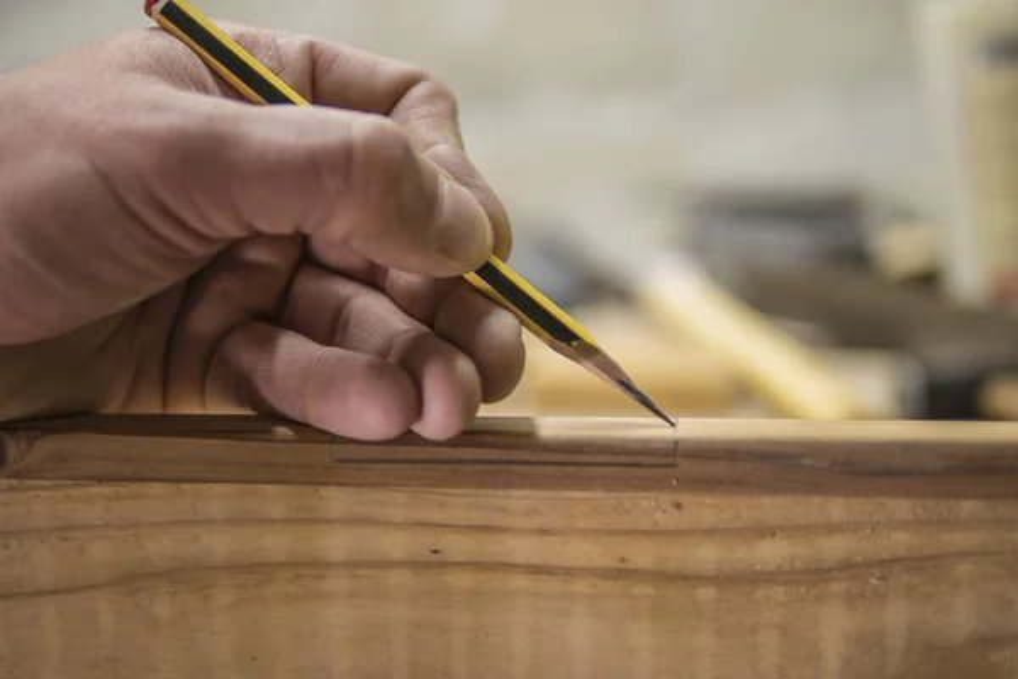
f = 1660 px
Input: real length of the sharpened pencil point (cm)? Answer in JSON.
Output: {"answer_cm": 1.3}
